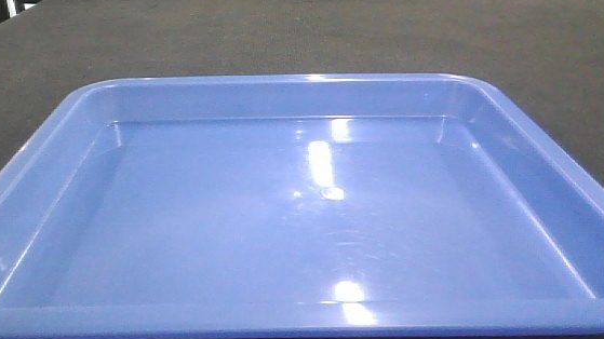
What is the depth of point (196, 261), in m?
0.277
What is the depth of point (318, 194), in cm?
33.3
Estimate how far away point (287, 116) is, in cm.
43.2
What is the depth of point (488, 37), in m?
0.638
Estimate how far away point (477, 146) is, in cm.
38.3
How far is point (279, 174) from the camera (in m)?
0.358
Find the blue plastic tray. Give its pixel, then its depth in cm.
(416, 204), 32.0 cm
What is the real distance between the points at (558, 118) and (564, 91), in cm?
6.0
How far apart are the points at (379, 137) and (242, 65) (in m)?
0.213
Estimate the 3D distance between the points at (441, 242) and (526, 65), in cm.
33.8
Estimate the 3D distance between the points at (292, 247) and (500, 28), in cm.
50.7
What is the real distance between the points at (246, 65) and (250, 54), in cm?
3.5
